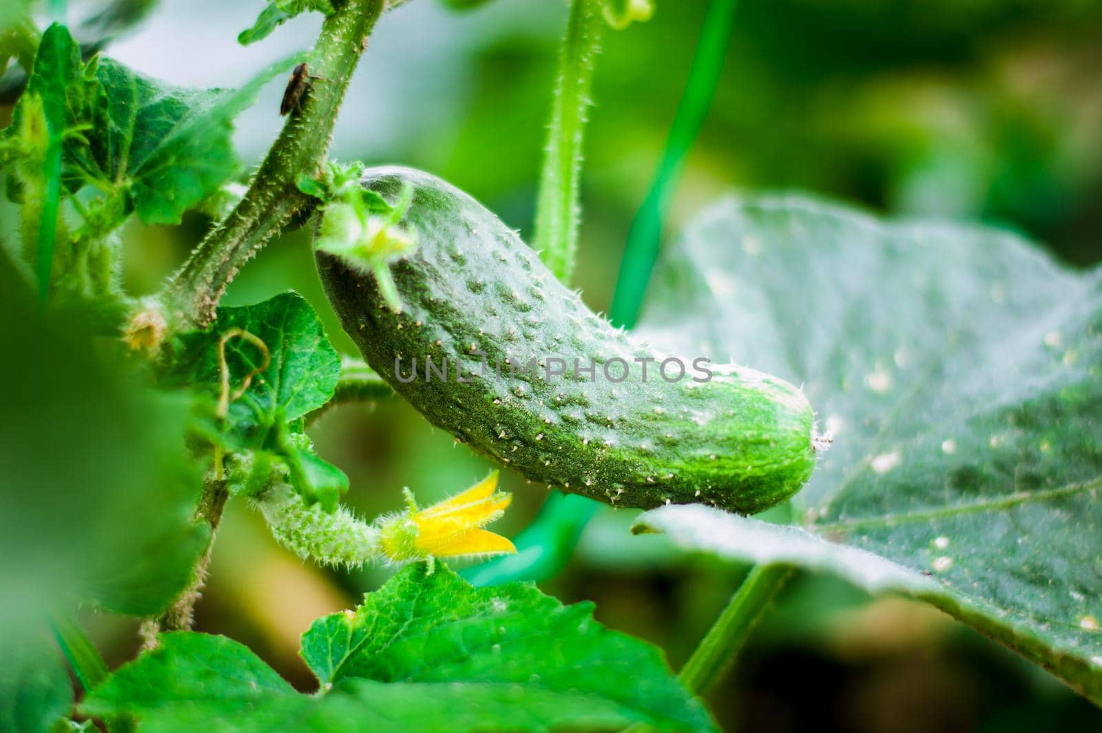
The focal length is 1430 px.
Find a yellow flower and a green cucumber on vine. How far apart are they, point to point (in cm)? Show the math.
Yellow flower: at (448, 526), depth ≈ 24.9 cm
Green cucumber on vine: at (560, 370), depth ≈ 26.0 cm
Difference across the image ≈ 3.3 cm
Depth difference = 26.0 - 24.9 = 1.1 cm
Total distance = √(difference across the image² + depth difference²) = √(3.3² + 1.1²) = 3.5 cm
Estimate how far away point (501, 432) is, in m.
0.258
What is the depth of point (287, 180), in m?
0.241
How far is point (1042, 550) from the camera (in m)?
0.292
